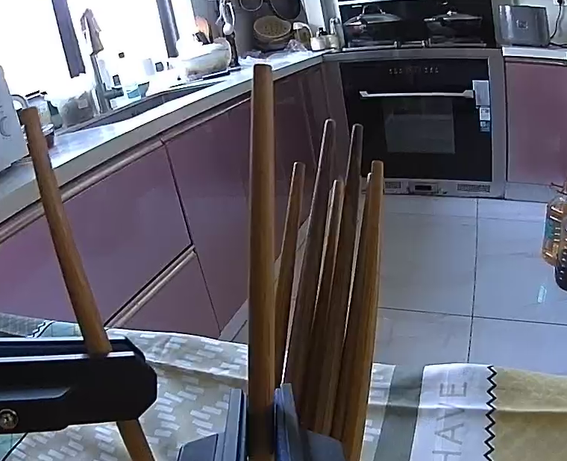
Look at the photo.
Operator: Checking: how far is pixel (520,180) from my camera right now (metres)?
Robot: 2.137 metres, roughly.
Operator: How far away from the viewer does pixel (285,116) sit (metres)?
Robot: Its depth is about 1.899 metres.
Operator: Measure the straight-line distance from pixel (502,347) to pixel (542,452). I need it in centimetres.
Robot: My estimate is 121.3 centimetres.
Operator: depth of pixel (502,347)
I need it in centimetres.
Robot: The camera is 129.0 centimetres from pixel (502,347).
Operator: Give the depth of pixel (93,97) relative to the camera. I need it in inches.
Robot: Approximately 58.8 inches.
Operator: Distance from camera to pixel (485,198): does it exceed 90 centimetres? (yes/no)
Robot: yes
